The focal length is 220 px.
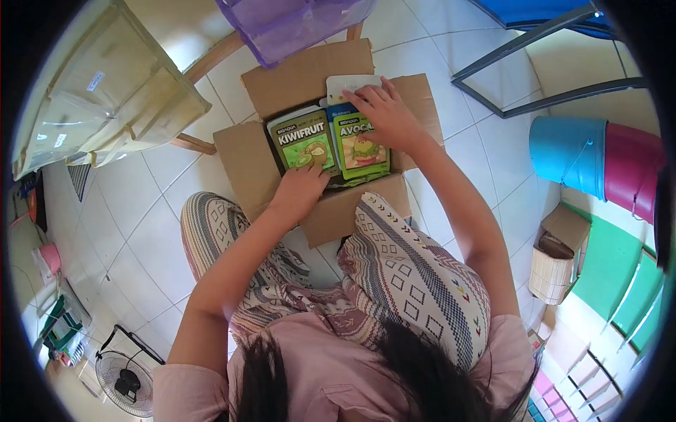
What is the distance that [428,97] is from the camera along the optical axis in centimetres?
35.3

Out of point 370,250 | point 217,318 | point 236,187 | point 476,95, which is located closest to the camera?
point 217,318

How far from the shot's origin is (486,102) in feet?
1.654

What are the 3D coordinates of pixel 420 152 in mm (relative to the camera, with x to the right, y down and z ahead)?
(134, -110, 331)

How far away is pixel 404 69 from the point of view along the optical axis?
456 mm

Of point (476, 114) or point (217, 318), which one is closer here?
point (217, 318)

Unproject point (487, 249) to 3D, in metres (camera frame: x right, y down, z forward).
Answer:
(0.216, 0.045, 0.260)

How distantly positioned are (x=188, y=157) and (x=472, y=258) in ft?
2.222

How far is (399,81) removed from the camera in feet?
1.154

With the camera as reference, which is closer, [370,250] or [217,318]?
[217,318]

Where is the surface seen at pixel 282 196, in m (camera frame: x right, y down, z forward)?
(-0.096, -0.036, 0.357)

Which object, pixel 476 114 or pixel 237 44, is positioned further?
pixel 476 114

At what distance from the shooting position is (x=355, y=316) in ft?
0.860

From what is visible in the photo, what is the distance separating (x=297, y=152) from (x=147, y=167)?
0.478 metres

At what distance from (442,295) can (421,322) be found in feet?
0.112

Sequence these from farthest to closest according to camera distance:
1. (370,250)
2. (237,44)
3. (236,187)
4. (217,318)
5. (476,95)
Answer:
(476,95), (370,250), (236,187), (217,318), (237,44)

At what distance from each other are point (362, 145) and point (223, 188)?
0.358 metres

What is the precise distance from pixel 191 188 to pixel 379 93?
52.0cm

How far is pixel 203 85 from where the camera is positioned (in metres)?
0.402

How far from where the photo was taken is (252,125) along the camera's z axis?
36.2cm

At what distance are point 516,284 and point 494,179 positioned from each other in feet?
2.124

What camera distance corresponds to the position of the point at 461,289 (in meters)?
0.181

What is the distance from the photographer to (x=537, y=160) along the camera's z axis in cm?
59.9
